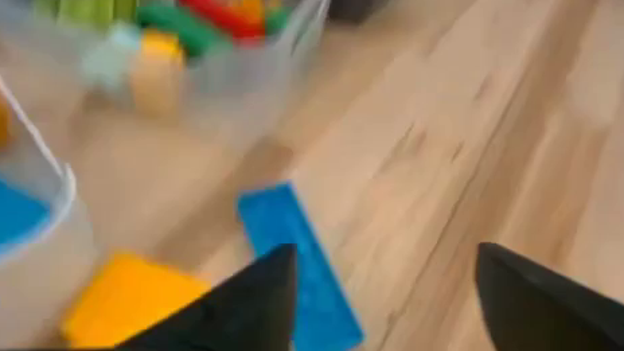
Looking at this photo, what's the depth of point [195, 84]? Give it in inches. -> 9.6
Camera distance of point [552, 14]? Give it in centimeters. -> 42.7
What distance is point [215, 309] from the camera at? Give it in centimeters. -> 7.1
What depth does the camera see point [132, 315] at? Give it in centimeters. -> 18.5
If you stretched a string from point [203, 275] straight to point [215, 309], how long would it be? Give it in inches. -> 6.6
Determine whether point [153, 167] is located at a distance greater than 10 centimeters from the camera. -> Yes.
